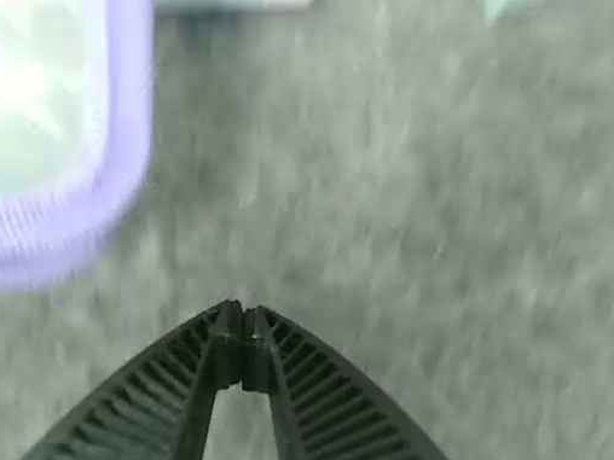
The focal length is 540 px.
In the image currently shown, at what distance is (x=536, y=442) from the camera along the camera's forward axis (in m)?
0.139

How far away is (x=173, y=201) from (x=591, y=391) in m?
0.117

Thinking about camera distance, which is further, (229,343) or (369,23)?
(369,23)

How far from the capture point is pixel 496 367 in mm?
141

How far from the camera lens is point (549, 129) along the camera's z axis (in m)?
0.152

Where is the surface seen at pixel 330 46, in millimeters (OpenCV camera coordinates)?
(6, -50, 149)

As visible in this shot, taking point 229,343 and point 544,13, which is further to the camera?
point 544,13

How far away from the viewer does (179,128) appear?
14.2 cm

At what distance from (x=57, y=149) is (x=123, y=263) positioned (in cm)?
3.4

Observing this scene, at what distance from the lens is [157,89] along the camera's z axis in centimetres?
14.3

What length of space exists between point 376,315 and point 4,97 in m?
0.111

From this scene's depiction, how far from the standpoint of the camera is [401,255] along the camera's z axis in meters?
0.143

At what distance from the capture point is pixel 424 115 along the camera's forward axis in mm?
149

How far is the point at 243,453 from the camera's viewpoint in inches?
5.18

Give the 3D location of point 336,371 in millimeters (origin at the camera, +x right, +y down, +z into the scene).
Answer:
(6, 28, 107)

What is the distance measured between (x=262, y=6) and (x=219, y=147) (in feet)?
0.136

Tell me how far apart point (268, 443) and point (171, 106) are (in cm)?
8.9

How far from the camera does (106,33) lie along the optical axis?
3.94 inches

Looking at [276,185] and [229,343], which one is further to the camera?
[276,185]

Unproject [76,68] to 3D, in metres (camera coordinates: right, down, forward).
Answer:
(-0.060, -0.042, 0.141)

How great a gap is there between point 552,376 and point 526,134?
6.4 centimetres
